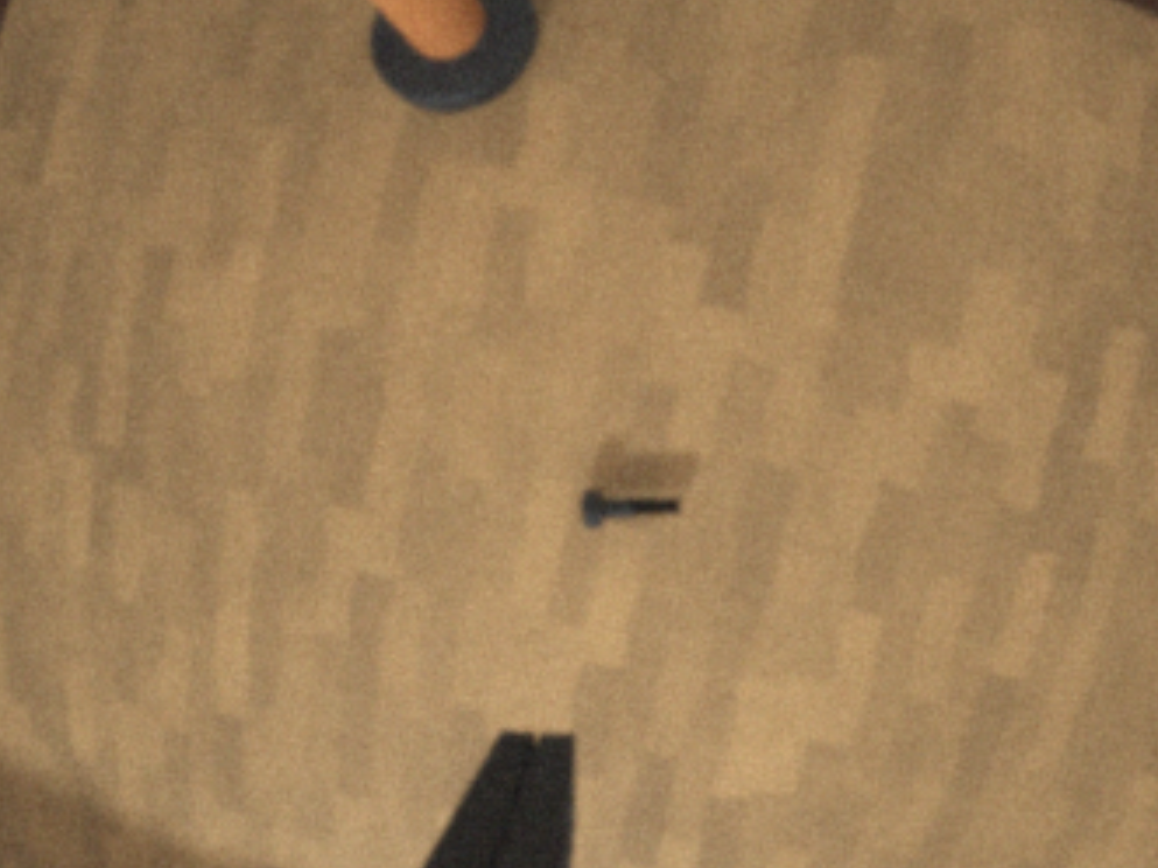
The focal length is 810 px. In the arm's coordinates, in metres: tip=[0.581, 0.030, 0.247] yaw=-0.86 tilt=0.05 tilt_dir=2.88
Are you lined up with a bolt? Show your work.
Bolt: pixel (624, 509)
Where the gripper would land: (647, 494)
Offset right in the image ≈ -0.010 m
Offset up in the image ≈ -0.006 m
Image right, in the arm's axes = (cos(yaw), sin(yaw)) = (cos(-0.86), sin(-0.86)) = (0.652, -0.758)
Image up, in the arm's axes = (-sin(yaw), cos(yaw)) = (0.758, 0.652)
Move = offset right * image right + offset up * image up = -0.010 * (0.652, -0.758) + (-0.006) * (0.758, 0.652) = (-0.011, 0.004) m
Goal = tip + move = (0.581, 0.030) + (-0.011, 0.004) = (0.570, 0.034) m
Distance to move = sqrt((-0.011)^2 + 0.004^2) = 0.012 m
Lined up (within 0.02 m)? 0.012 < 0.02, so yes
